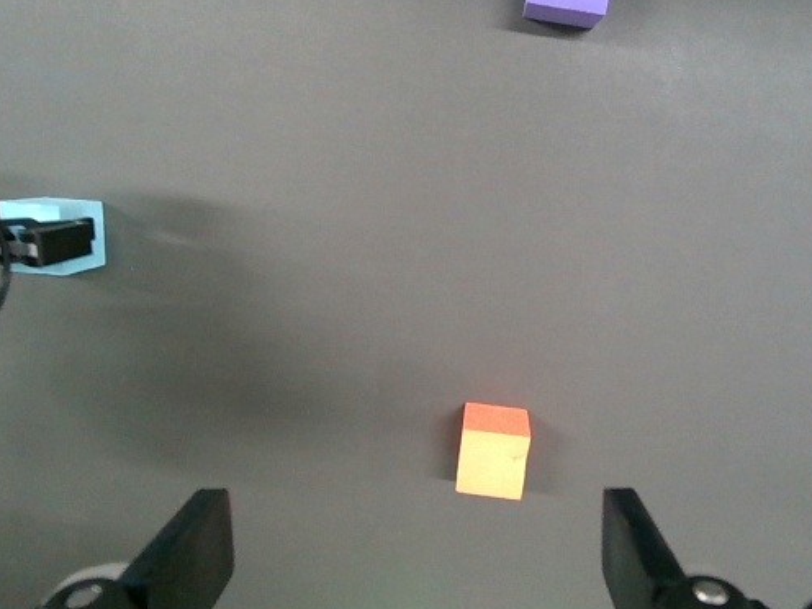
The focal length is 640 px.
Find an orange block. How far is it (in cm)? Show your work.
Location: (495, 439)
Opposite edges: (488, 494), (499, 407)
Apparent size = √((499 - 488)² + (494 - 407)²) = 88 px
Actual size ≈ 8.0 cm
Depth = focal length × actual size / apparent size = 640 × 8.0 / 88 = 58.2 cm
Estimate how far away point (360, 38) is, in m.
0.548
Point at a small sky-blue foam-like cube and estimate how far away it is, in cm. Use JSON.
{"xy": [46, 210], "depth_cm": 55.0}
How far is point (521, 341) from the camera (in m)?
0.596
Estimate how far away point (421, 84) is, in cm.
55.3
